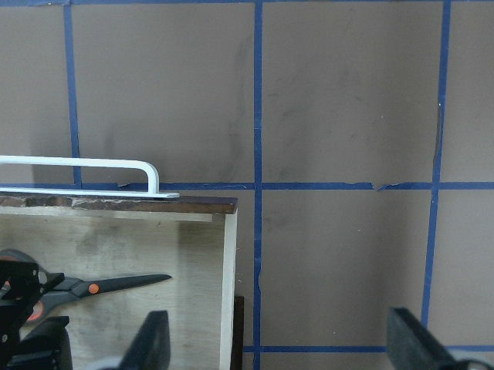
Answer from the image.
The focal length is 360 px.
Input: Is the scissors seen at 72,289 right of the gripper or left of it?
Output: Should be left.
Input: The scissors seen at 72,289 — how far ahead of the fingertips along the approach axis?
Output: The scissors seen at 72,289 is 19.0cm ahead.
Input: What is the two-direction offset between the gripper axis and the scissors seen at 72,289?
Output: You'd move 18.7cm left and 6.3cm down.
